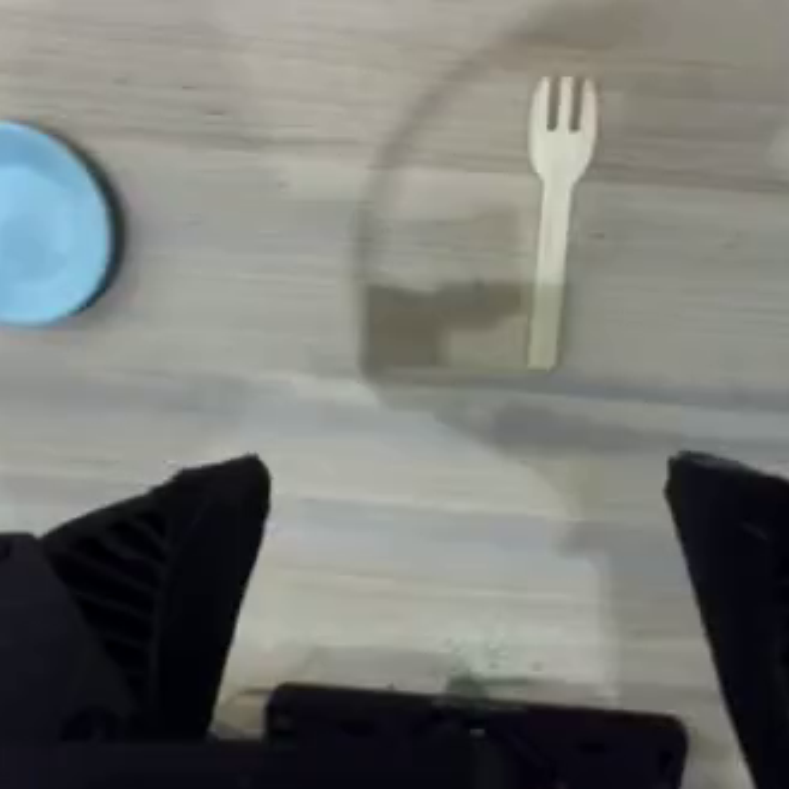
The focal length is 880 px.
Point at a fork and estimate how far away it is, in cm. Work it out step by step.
Location: (564, 111)
Edges: (562, 320), (565, 78)
Size in pixels = √((565 - 562)² + (320 - 78)²) = 242 px
Physical size ≈ 9.2 cm
Distance from the camera = focal length × physical size / size in pixels = 880 × 9.2 / 242 = 33.5 cm
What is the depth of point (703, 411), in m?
0.370
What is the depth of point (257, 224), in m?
0.351
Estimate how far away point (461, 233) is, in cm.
34.9
